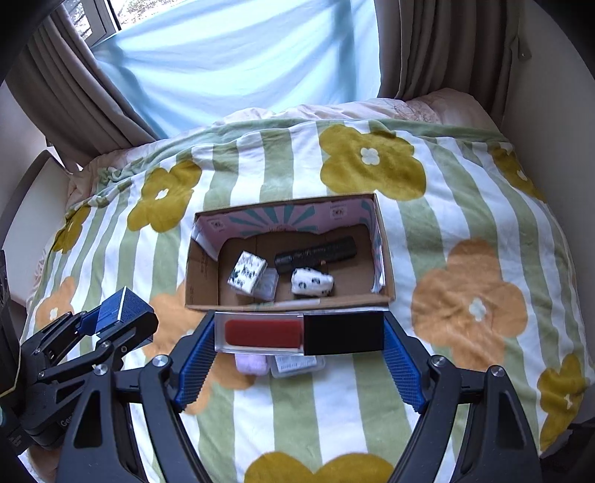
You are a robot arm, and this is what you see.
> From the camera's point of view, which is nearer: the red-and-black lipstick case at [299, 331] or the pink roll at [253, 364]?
The red-and-black lipstick case.
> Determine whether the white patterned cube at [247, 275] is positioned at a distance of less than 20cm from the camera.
Nope.
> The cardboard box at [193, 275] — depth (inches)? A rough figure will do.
~14in.
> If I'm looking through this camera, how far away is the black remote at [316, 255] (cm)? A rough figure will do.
~40cm.
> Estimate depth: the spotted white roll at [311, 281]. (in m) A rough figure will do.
~0.37m.
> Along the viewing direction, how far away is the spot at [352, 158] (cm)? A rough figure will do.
~48cm.
